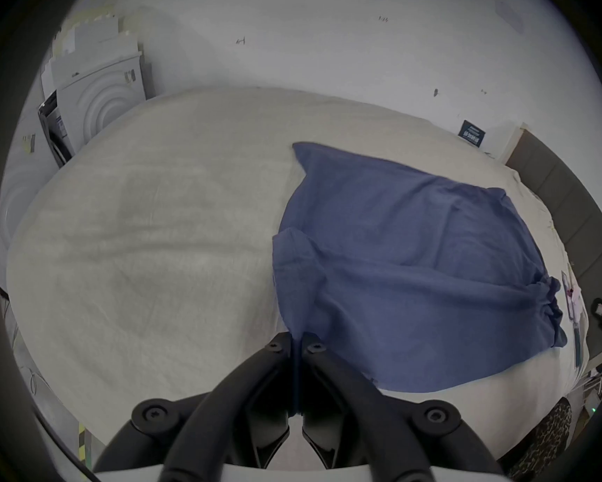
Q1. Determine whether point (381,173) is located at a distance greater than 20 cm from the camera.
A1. yes

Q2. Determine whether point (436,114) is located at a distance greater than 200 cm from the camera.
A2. no

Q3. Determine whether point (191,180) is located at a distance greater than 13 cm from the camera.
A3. yes

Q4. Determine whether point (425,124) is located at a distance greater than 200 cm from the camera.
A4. no

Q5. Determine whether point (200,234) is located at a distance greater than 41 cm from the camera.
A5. no

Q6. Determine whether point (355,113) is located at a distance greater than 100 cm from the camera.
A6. no

